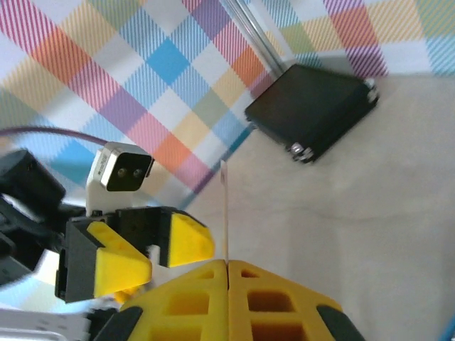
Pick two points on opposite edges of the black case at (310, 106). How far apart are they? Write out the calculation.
Actual span ≈ 20.7 cm
Endpoints: (274, 140), (345, 74)
Span in pixels = √((345 - 274)² + (140 - 74)²) = 97 px
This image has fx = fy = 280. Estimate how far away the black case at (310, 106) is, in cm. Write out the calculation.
Distance = focal length · actual span / span in pixels = 280 · 20.7 / 97 = 59.8 cm
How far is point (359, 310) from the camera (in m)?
0.373
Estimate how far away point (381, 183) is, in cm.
46.5
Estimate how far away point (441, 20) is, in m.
0.457
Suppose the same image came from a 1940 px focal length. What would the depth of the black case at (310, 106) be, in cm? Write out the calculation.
Distance = focal length · actual span / span in pixels = 1940 · 20.7 / 97 = 414.0 cm
